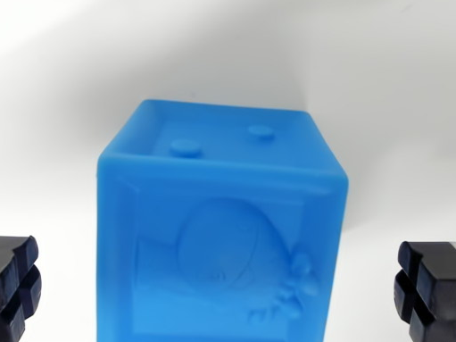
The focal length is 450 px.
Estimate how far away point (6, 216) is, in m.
0.157
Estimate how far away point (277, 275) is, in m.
0.102
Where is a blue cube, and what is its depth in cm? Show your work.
Pixel: (221, 199)
Opposite edges: (99, 222), (341, 224)
Size in pixels = √((341 - 99)² + (224 - 222)²) = 242 px
Actual size ≈ 5.3 cm
Distance = focal length × actual size / size in pixels = 450 × 5.3 / 242 = 9.9 cm
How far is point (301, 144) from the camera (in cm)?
11.7
